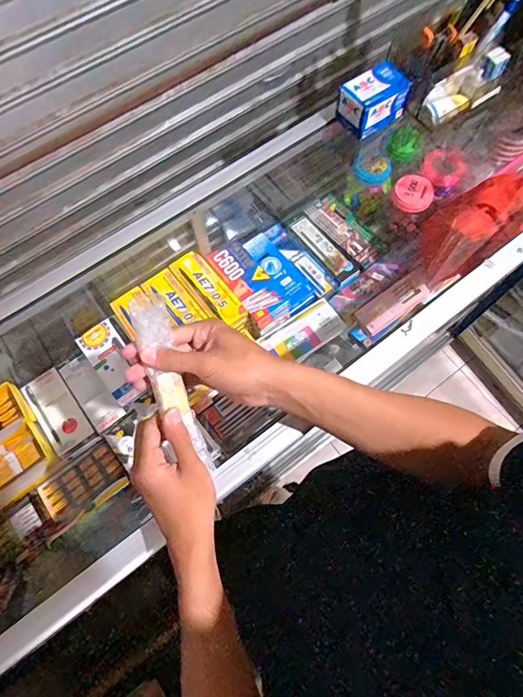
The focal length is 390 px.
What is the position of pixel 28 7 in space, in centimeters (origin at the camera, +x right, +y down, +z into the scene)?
(-34.3, -50.0, 57.4)

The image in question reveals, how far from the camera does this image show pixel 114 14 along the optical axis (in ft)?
2.108

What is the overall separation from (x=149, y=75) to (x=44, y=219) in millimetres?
368

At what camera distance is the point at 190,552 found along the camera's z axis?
0.361 metres

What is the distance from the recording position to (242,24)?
777 millimetres

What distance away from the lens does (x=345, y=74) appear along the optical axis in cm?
100.5

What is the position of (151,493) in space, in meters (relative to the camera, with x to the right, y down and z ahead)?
(-0.102, 0.135, 0.363)

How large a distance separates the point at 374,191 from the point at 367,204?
26 millimetres

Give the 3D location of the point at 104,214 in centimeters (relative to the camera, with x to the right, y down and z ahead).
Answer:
(-38.4, -32.7, 95.5)

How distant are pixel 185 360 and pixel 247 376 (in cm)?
6.0

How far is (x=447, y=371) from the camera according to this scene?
1498 millimetres

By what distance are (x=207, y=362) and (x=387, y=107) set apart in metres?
0.465

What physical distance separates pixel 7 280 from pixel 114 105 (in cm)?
45.7

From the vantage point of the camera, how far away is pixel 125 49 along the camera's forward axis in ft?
2.264

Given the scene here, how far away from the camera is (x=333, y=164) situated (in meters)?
0.786

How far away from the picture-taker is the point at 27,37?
0.600 meters

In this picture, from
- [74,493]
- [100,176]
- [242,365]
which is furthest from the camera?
[100,176]

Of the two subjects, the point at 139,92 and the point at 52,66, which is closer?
the point at 52,66

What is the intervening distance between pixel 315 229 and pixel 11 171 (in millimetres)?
574

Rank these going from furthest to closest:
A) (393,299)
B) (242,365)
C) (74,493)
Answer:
(393,299) → (74,493) → (242,365)

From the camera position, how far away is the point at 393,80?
0.555 metres

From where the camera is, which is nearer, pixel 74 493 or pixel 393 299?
pixel 74 493

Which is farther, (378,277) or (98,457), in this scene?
(378,277)
